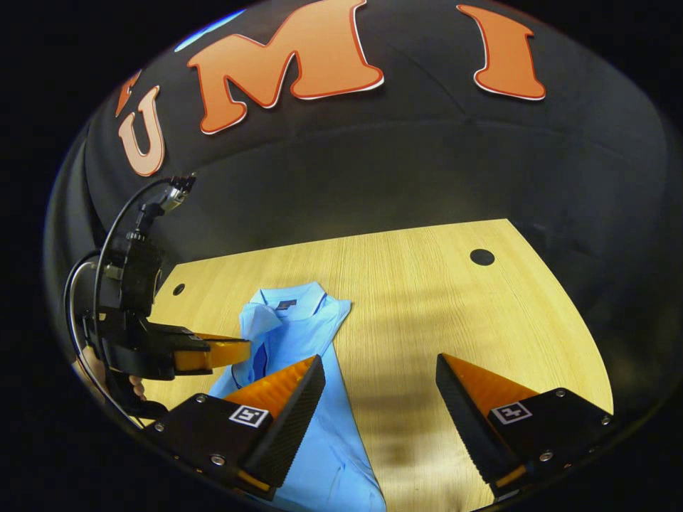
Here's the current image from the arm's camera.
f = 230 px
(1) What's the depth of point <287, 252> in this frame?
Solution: 60.6 cm
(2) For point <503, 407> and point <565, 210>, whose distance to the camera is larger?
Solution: point <565, 210>
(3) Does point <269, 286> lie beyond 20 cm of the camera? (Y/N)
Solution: Y
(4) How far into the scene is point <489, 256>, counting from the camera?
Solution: 41.4 cm
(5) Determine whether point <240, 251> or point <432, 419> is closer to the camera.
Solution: point <432, 419>
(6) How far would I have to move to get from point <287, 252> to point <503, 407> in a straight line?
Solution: 59.6 cm
